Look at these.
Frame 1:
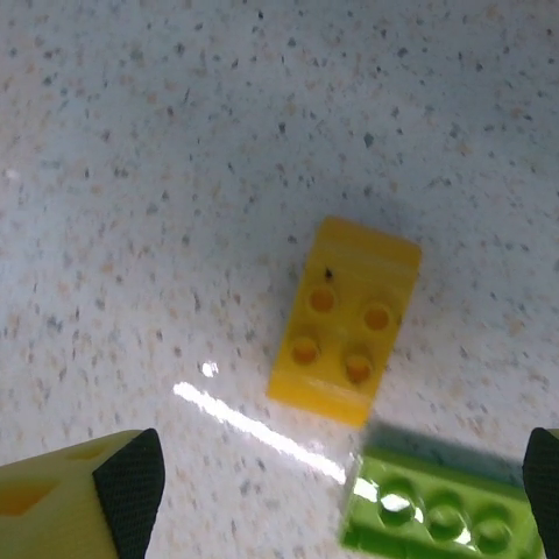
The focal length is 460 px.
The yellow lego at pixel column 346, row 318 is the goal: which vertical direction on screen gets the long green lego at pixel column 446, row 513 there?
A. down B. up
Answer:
B.
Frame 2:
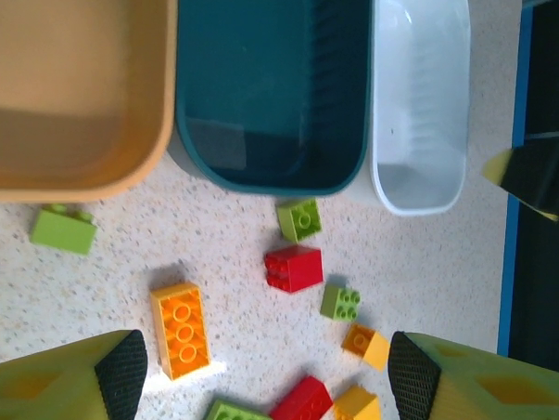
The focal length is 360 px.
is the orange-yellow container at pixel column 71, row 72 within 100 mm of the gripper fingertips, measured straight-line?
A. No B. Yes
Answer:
A.
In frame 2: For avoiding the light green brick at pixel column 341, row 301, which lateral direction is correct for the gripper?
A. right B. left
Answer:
B.
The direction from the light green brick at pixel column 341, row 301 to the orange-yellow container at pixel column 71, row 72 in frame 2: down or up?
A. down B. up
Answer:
B.
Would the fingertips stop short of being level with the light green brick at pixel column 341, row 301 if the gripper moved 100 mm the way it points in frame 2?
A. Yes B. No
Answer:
A.
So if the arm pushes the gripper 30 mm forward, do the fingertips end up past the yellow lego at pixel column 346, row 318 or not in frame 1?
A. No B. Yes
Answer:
A.
